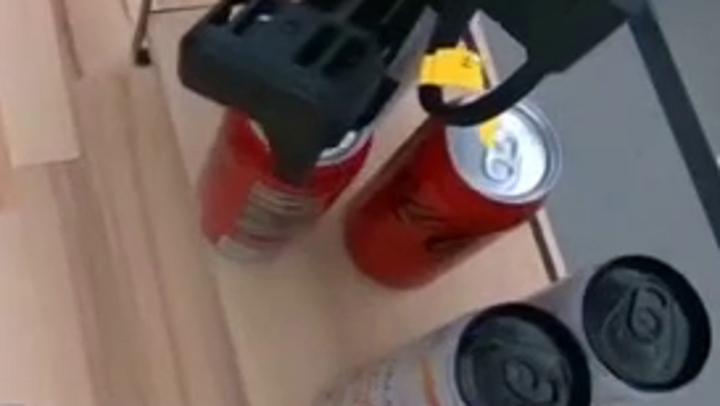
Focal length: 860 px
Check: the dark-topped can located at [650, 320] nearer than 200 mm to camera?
no
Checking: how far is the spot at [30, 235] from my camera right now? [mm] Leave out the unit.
470
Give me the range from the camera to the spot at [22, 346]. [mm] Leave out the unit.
447
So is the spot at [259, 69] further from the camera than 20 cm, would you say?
yes
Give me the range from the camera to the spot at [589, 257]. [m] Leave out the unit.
1.651
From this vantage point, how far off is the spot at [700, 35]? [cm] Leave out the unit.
196.0
